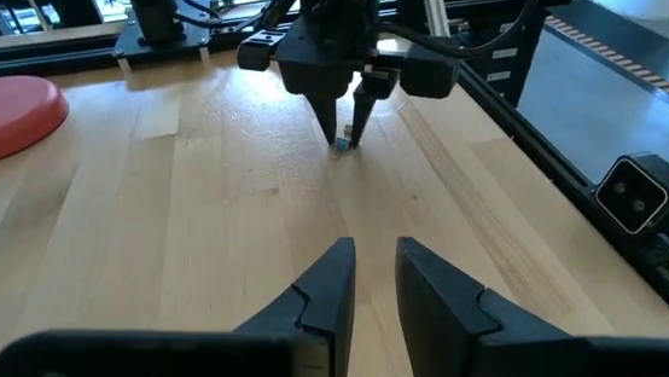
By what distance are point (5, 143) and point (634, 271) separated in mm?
575

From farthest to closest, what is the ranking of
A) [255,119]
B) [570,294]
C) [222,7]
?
[222,7], [255,119], [570,294]

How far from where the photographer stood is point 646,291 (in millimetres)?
264

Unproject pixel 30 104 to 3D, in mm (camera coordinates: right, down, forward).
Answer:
(-331, -91, 426)

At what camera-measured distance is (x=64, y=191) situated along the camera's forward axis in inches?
14.23

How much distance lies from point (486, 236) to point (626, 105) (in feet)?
6.40

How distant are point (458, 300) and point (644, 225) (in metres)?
0.28

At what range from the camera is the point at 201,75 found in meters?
0.51

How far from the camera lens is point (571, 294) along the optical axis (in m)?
0.27

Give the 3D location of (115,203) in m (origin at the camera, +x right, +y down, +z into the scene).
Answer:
(-0.194, 0.013, 0.348)

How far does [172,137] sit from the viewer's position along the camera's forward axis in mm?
415

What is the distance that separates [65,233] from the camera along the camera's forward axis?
1.064ft

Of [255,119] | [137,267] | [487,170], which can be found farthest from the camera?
[255,119]

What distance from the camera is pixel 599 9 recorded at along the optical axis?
2.62m

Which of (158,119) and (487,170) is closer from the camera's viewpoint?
(487,170)

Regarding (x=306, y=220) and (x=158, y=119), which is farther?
(x=158, y=119)

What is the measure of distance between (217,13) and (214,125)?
25.6 cm

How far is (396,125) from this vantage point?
416 mm

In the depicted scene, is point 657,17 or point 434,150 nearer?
point 434,150

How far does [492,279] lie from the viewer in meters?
0.28

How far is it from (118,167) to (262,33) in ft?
0.63

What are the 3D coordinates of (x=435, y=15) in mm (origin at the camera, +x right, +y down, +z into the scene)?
(139, -238, 531)
